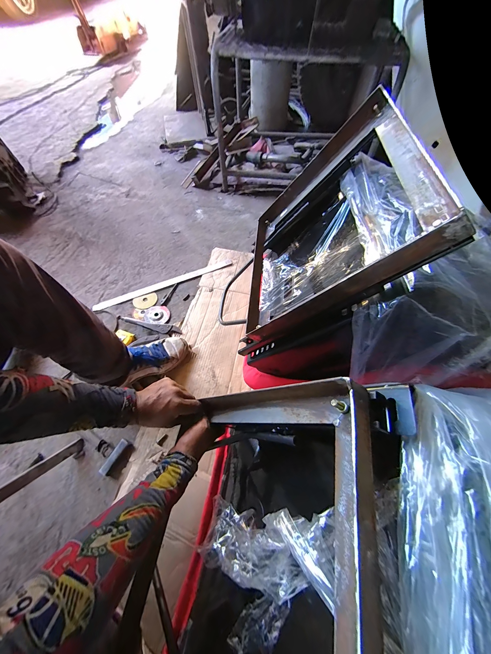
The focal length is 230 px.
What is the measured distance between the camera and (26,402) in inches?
10.81

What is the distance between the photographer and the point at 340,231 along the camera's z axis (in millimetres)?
538

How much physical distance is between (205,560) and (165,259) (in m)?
0.900

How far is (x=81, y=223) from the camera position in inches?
41.38

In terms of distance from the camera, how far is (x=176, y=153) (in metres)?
1.379

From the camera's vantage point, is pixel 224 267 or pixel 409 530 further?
pixel 224 267

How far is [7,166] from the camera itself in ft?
3.662

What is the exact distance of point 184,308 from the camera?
0.819 m

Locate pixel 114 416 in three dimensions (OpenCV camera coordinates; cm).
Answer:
(-20.6, 14.1, 36.6)

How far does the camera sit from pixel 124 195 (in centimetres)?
118.3

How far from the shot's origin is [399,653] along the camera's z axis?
0.583 ft

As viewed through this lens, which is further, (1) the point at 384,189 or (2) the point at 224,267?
(2) the point at 224,267

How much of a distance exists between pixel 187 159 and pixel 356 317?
1.457 meters

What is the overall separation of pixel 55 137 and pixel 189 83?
3.189 feet

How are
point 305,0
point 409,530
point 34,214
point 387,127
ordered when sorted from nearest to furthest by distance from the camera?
point 409,530 → point 387,127 → point 305,0 → point 34,214

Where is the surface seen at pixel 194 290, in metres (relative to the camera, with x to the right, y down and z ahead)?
(-0.188, -0.135, 0.859)

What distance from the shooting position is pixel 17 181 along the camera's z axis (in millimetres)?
1175

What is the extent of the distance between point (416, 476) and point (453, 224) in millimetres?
256

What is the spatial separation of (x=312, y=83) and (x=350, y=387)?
6.643 feet

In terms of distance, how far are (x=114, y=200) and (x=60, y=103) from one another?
1402 mm

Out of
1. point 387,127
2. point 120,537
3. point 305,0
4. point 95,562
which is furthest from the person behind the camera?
point 305,0

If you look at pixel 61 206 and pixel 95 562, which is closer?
pixel 95 562

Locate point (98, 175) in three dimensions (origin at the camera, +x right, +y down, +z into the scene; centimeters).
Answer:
(-82.2, -85.0, 129.4)
